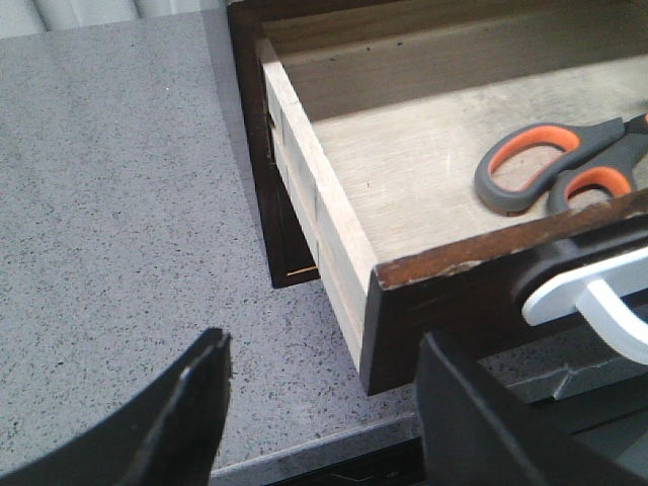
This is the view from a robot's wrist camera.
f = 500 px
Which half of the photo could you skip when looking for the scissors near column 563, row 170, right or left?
Left.
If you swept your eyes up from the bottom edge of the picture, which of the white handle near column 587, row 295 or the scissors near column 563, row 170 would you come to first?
The white handle.
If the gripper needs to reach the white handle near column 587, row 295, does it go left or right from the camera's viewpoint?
Right.
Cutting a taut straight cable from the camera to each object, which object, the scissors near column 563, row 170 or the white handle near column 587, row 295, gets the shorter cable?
The white handle.
